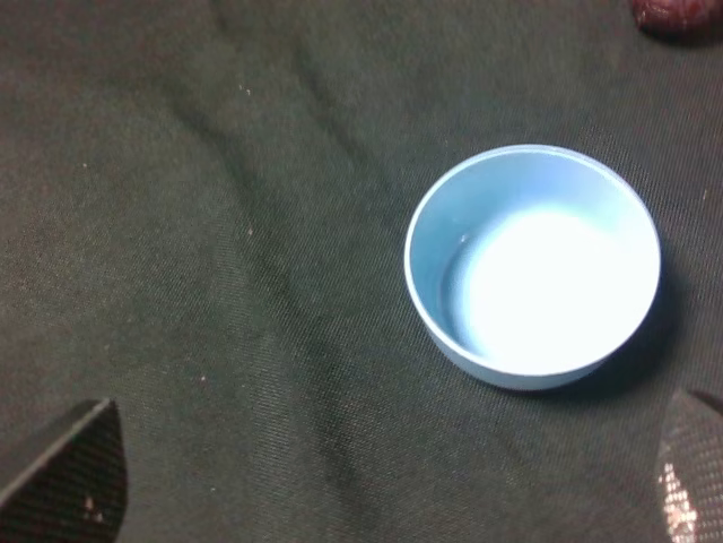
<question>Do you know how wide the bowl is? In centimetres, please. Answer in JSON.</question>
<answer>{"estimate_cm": 11.4}</answer>
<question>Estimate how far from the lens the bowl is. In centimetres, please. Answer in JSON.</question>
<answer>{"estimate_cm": 36.7}</answer>
